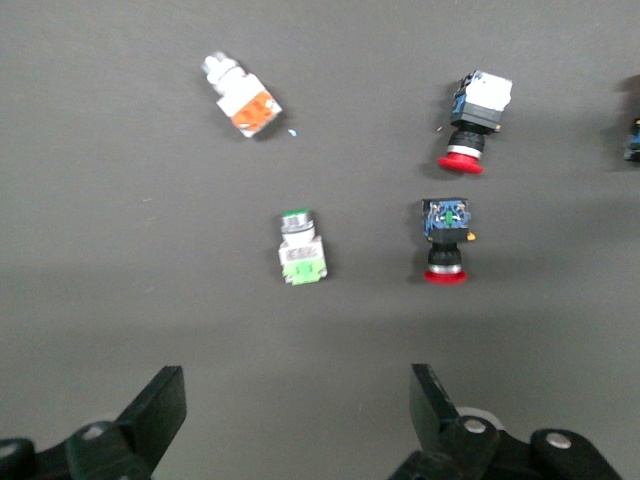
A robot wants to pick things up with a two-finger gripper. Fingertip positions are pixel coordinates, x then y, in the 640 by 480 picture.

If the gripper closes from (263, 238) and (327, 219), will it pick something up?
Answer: Yes

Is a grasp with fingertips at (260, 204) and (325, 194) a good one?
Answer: No

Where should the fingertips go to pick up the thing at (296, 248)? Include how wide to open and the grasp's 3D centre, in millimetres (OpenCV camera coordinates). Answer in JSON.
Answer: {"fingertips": [[269, 248], [332, 238]], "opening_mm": 58, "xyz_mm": [-20, -1, 355]}

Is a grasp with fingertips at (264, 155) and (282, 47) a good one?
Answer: No

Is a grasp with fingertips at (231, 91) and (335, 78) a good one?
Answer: No

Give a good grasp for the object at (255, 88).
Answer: [[215, 116], [267, 70]]

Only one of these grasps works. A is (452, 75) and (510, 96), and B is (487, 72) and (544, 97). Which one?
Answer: A

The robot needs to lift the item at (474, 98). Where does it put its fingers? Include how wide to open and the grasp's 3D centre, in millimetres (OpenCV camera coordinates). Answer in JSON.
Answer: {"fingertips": [[436, 115], [497, 134]], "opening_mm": 58, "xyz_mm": [125, -103, 334]}

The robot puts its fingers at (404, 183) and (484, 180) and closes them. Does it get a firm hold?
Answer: No

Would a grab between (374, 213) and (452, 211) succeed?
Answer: No

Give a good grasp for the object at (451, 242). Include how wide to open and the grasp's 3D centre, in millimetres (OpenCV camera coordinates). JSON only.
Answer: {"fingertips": [[410, 239], [476, 234]], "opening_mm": 61, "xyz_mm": [111, -6, 357]}

